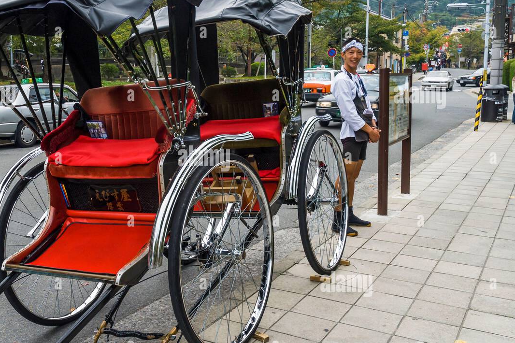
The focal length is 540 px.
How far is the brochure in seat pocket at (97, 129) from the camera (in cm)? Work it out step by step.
Edges: (86, 121), (107, 138)
Physical size ≈ 20.2 cm
Apparent size = √((107 − 86)² + (138 − 121)²) = 27 px
Depth = focal length × physical size / apparent size = 540 × 20.2 / 27 = 404.0 cm
